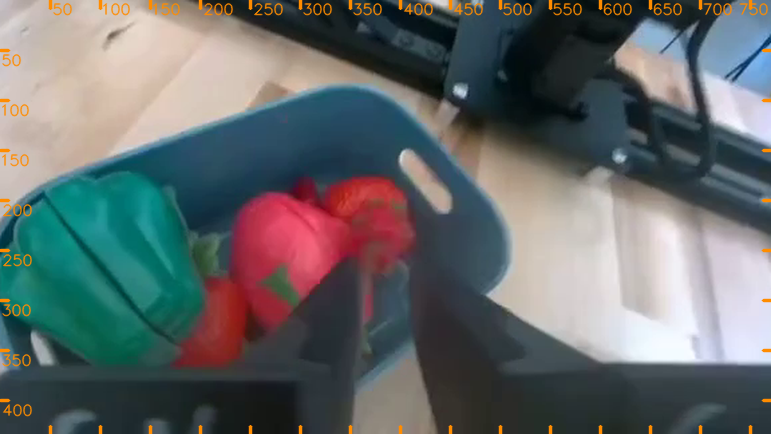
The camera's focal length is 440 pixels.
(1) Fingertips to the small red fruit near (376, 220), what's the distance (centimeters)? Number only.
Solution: 6.4
